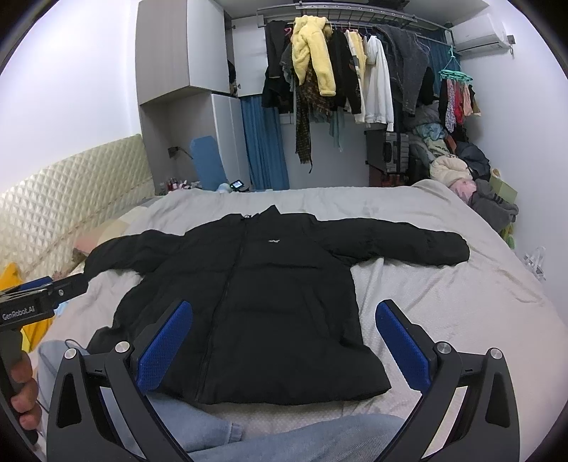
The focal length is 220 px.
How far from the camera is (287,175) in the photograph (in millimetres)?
2475

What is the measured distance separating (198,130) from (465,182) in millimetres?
2207

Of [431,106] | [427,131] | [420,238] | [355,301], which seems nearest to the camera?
[355,301]

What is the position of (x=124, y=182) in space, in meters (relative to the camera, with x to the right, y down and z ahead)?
(-0.979, -0.343, 1.070)

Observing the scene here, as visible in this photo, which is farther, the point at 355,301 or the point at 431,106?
the point at 431,106

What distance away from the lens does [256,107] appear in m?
2.034

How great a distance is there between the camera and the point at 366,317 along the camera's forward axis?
1.265ft

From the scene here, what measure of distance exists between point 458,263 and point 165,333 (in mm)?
684

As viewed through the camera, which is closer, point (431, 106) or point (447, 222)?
point (447, 222)

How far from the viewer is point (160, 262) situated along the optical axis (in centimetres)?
60.0

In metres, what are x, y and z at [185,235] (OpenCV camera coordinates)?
(-0.359, -0.010, 0.753)

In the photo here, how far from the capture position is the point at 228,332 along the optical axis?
1.116 ft

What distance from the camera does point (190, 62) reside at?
978 mm

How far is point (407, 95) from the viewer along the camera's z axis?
115.6 centimetres

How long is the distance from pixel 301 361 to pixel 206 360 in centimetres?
15.3

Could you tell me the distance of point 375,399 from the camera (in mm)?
241

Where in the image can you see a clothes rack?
[355,23]

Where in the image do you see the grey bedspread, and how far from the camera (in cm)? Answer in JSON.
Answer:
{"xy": [444, 295], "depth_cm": 40.2}

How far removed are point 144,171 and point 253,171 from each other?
1.340 metres
